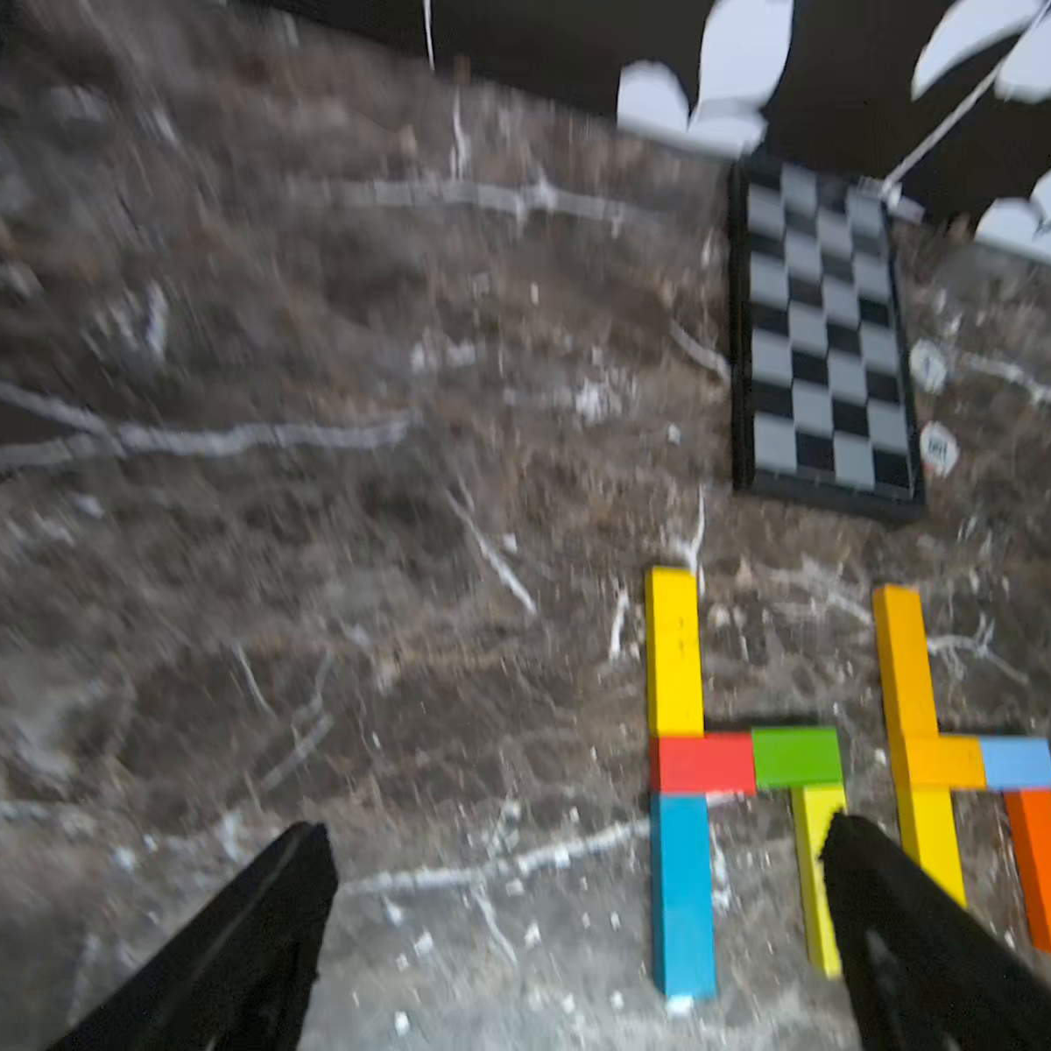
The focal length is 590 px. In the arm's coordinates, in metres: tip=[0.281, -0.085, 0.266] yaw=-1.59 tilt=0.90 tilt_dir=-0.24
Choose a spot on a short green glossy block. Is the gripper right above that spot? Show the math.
Short green glossy block: pixel (796, 753)
Going straight down, the gripper lands at: (449, 799)
Error right in the image ≈ 0.203 m
Error up in the image ≈ 0.022 m
Image right, in the arm's axes = (cos(yaw), sin(yaw)) = (cos(-1.59), sin(-1.59)) = (-0.019, -1.000)
Image up, in the arm's axes = (-sin(yaw), cos(yaw)) = (1.000, -0.019)
Move = error right * image right + error up * image up = 0.203 * (-0.019, -1.000) + 0.022 * (1.000, -0.019) = (0.018, -0.203) m
New position = tip + move = (0.281, -0.085) + (0.018, -0.203) = (0.299, -0.288) m
Length of the move = sqrt(0.018^2 + (-0.203)^2) = 0.204 m
Lined up (within 0.02 m)? 0.204 >= 0.02, so no
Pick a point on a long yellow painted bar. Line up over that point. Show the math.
Long yellow painted bar: pixel (901, 637)
Going straight down, the gripper lands at: (449, 799)
Error right in the image ≈ 0.292 m
Error up in the image ≈ 0.092 m
Image right, in the arm's axes = (cos(yaw), sin(yaw)) = (cos(-1.59), sin(-1.59)) = (-0.019, -1.000)
Image up, in the arm's axes = (-sin(yaw), cos(yaw)) = (1.000, -0.019)
Move = error right * image right + error up * image up = 0.292 * (-0.019, -1.000) + 0.092 * (1.000, -0.019) = (0.086, -0.294) m
New position = tip + move = (0.281, -0.085) + (0.086, -0.294) = (0.367, -0.379) m
Length of the move = sqrt(0.086^2 + (-0.294)^2) = 0.306 m
Lined up to begin with (within 0.02 m)? 0.306 >= 0.02, so no
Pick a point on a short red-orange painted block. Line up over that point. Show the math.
Short red-orange painted block: pixel (697, 764)
Going straight down, the gripper lands at: (449, 799)
Error right in the image ≈ 0.137 m
Error up in the image ≈ 0.017 m
Image right, in the arm's axes = (cos(yaw), sin(yaw)) = (cos(-1.59), sin(-1.59)) = (-0.019, -1.000)
Image up, in the arm's axes = (-sin(yaw), cos(yaw)) = (1.000, -0.019)
Move = error right * image right + error up * image up = 0.137 * (-0.019, -1.000) + 0.017 * (1.000, -0.019) = (0.014, -0.137) m
New position = tip + move = (0.281, -0.085) + (0.014, -0.137) = (0.295, -0.222) m
Length of the move = sqrt(0.014^2 + (-0.137)^2) = 0.138 m
Lined up to begin with (within 0.02 m)? 0.138 >= 0.02, so no
